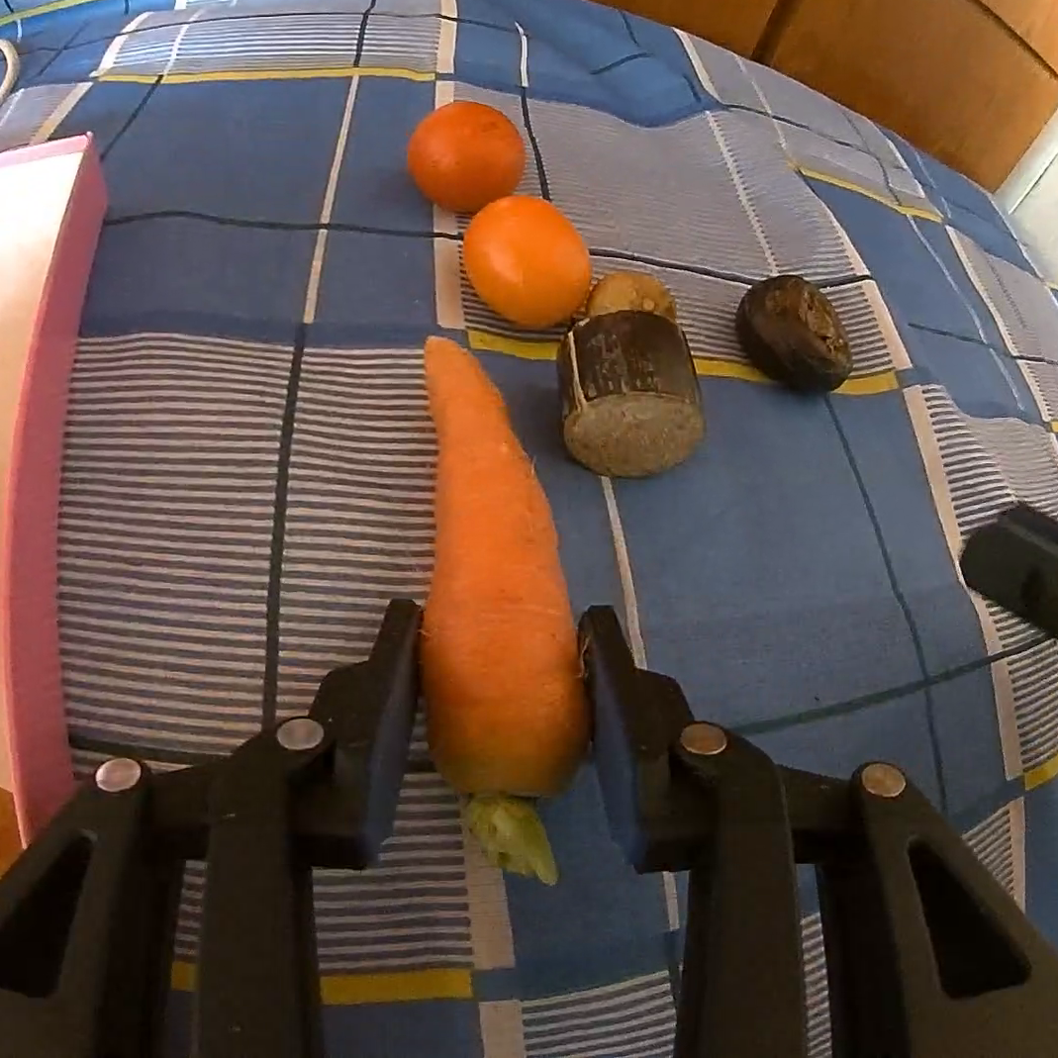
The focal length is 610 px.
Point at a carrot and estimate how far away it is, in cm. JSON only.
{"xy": [493, 563], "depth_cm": 11.2}
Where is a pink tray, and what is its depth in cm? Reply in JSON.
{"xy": [48, 384], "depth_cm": 11.1}
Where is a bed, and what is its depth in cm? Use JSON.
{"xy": [750, 563], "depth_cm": 14.9}
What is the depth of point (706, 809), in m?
0.07
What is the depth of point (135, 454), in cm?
12.7
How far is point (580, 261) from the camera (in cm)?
16.0
